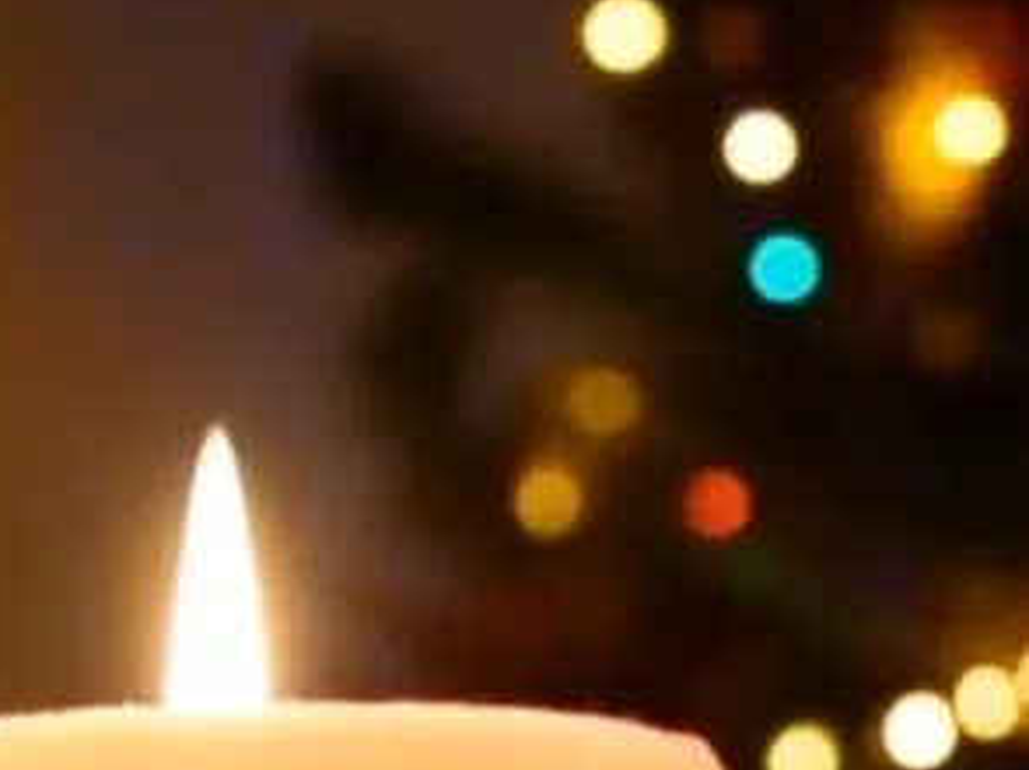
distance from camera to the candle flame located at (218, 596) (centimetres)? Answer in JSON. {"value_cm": 49.4}
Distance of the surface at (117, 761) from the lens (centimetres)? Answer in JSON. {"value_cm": 44.5}
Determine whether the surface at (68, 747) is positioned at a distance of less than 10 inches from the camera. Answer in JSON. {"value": false}
